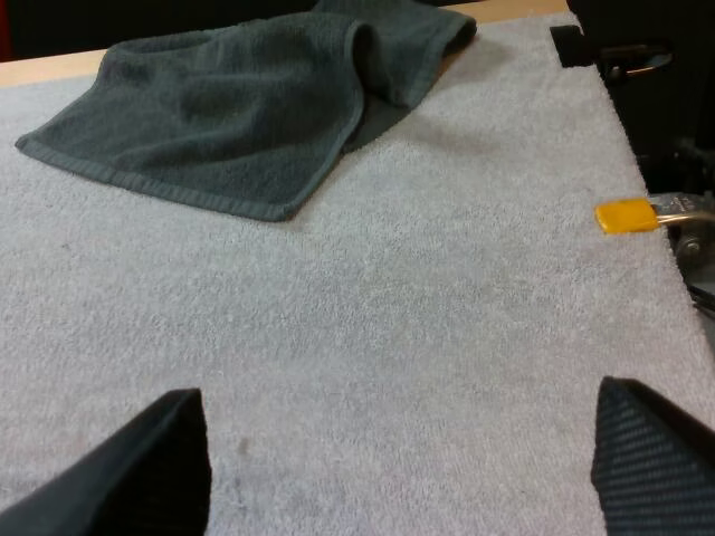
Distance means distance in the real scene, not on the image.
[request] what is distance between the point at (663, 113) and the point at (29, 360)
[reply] It's about 46.1 in.
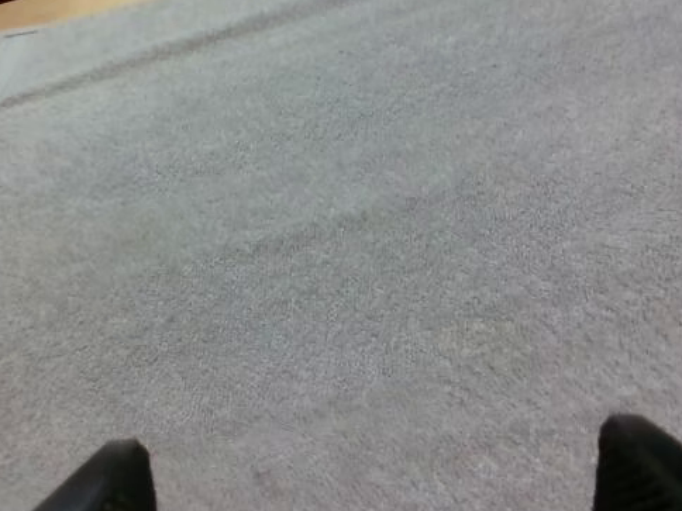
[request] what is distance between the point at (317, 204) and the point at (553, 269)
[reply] It's about 3.6 in.
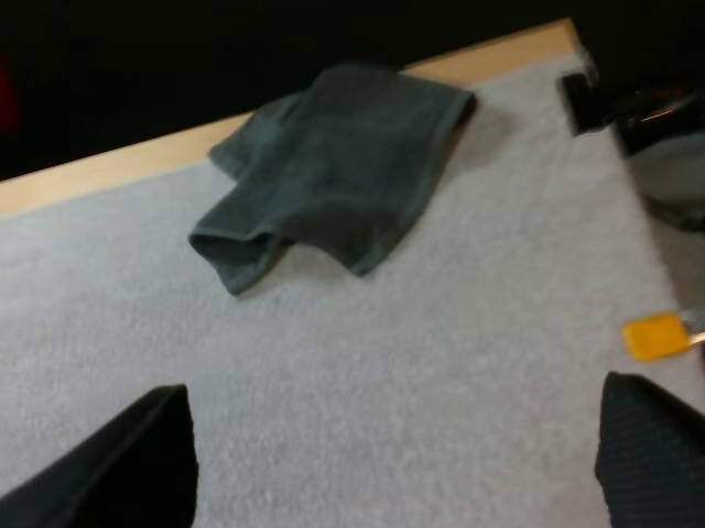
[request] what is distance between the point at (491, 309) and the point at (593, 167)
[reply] It's about 5.8 in.
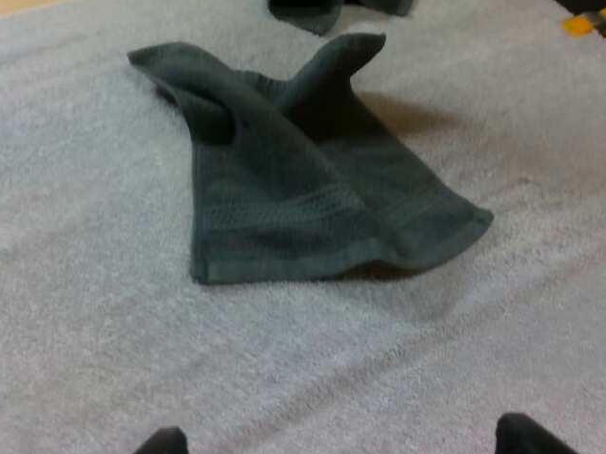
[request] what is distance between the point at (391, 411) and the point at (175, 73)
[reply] It's about 11.5 in.
